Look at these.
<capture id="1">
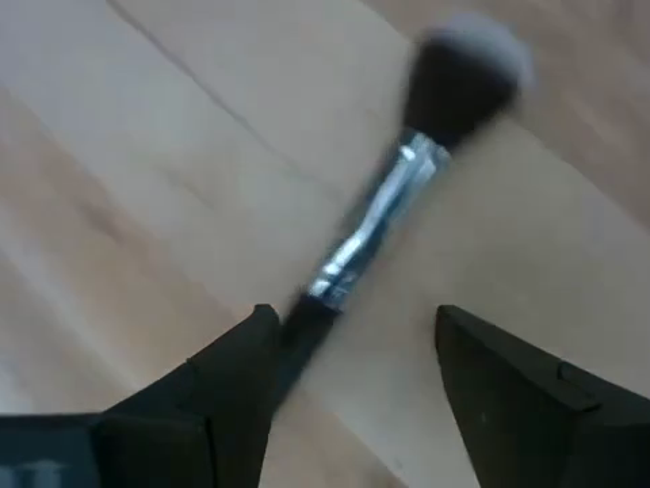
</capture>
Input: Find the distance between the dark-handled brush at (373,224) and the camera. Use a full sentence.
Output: The distance between the lens and the dark-handled brush at (373,224) is 0.116 m.
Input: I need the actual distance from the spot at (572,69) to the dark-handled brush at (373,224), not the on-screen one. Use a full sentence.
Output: The spot at (572,69) and the dark-handled brush at (373,224) are 0.059 m apart.
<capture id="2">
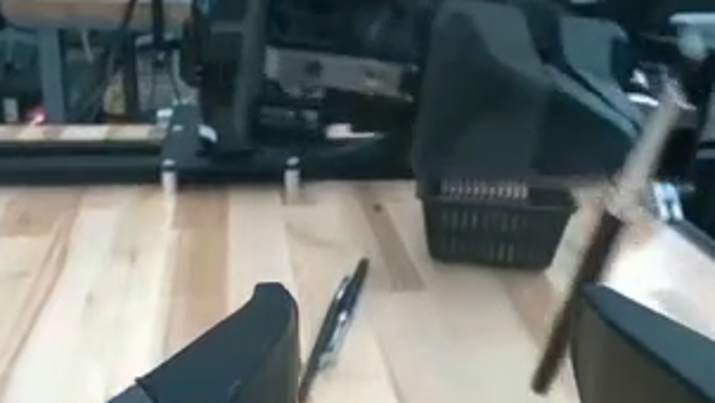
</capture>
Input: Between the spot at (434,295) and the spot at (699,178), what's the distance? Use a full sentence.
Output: The distance separating the spot at (434,295) and the spot at (699,178) is roughly 0.388 m.
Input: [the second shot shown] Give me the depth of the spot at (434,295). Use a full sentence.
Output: The camera is separated from the spot at (434,295) by 0.515 m.
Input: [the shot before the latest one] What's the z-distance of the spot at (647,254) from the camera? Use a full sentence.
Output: Measured from the camera, the spot at (647,254) is 0.101 m away.
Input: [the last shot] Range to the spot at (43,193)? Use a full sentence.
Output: The spot at (43,193) appears at a camera distance of 0.665 m.
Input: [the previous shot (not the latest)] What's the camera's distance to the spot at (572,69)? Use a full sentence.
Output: The range from the camera to the spot at (572,69) is 0.103 m.
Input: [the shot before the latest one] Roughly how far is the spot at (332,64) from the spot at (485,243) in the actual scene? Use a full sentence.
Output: The spot at (485,243) lies at a distance from the spot at (332,64) of about 0.062 m.
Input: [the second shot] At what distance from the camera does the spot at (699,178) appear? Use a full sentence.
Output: The spot at (699,178) lies at roughly 0.757 m from the camera.
